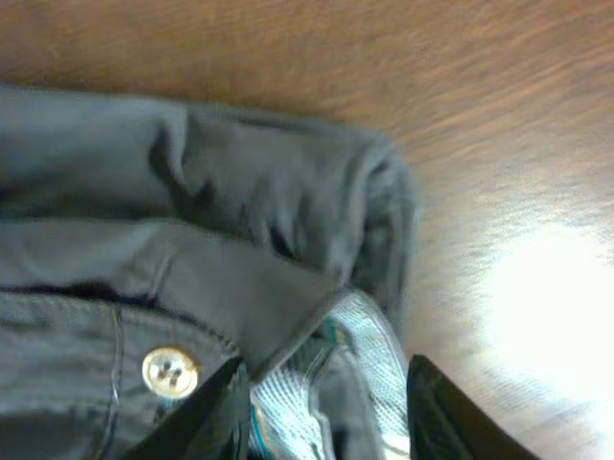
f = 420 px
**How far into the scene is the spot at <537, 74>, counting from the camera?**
176 millimeters.

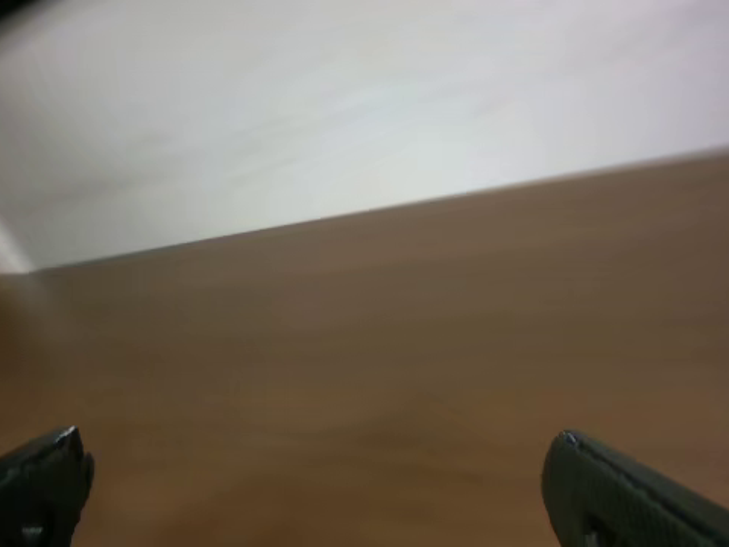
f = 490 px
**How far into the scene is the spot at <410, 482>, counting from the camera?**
295 millimeters.

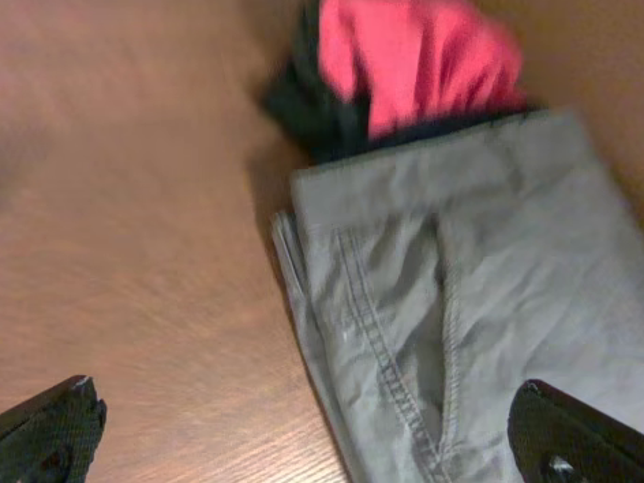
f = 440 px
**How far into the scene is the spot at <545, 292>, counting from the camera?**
282 millimeters.

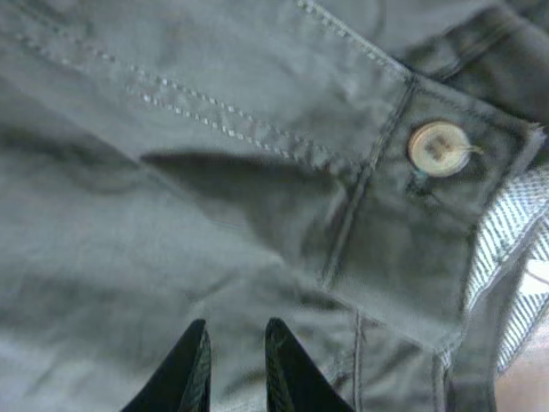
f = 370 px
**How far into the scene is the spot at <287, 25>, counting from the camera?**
171 millimeters.

